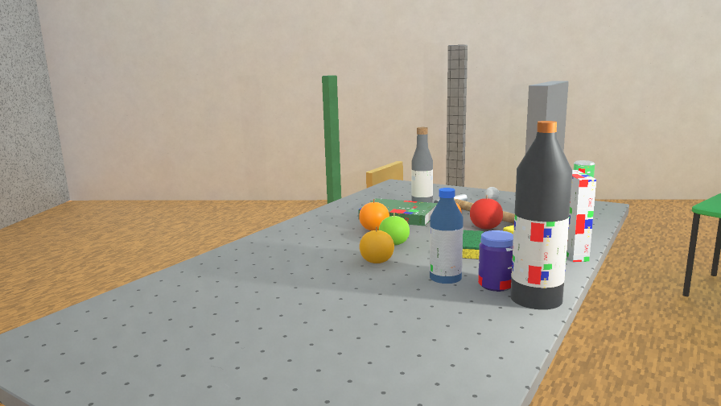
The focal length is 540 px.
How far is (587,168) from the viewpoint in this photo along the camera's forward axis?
143.5 cm

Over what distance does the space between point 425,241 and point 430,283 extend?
250mm

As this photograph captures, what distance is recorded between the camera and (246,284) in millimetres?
1048

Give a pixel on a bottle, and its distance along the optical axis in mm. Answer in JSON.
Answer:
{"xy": [541, 222], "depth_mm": 875}

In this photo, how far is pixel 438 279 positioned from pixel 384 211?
33.6 centimetres

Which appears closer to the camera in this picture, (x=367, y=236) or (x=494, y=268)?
(x=494, y=268)

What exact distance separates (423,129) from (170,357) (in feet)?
3.023

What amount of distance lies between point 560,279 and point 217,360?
56.7 centimetres

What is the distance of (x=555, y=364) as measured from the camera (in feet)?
7.019

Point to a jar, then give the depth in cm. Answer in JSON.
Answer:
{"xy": [496, 260], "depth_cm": 96.7}

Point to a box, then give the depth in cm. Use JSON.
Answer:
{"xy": [581, 217], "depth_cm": 109.2}

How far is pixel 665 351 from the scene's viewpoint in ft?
7.251

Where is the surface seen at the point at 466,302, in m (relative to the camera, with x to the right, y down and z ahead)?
(0.186, 0.174, 0.947)

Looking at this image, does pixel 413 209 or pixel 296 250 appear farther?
pixel 413 209

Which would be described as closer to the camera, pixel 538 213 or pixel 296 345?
pixel 296 345

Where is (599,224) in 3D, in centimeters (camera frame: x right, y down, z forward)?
(60.2, 5.4, 135.9)

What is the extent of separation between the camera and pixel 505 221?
1.392m

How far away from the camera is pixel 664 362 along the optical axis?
213.0cm

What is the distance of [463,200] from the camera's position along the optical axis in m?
1.570

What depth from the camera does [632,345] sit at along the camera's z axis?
2.259 meters
